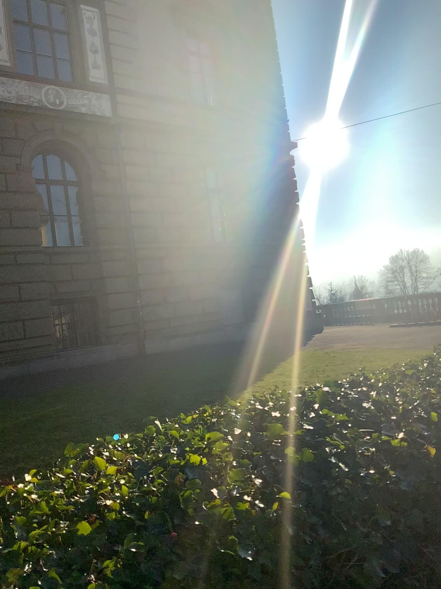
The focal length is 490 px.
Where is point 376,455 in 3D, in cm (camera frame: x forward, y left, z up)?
(148, -48, -51)

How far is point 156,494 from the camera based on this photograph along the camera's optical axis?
1.21m

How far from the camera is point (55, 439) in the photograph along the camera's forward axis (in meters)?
4.33

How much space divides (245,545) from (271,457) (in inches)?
15.3

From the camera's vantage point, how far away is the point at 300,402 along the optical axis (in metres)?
1.94

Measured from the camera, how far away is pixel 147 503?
3.84 feet

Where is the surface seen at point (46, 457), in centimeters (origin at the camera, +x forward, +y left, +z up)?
(385, 137, -134)

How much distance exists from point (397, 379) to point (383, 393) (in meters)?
0.19

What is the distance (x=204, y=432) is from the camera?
168 cm

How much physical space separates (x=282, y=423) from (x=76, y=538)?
2.80 ft

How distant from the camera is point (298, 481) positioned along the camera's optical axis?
4.47 ft

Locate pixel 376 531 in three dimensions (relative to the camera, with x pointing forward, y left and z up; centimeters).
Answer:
(122, -40, -61)

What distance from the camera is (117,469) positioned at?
139 cm

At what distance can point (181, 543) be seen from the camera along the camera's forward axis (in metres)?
1.06

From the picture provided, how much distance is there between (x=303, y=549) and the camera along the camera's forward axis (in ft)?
3.84
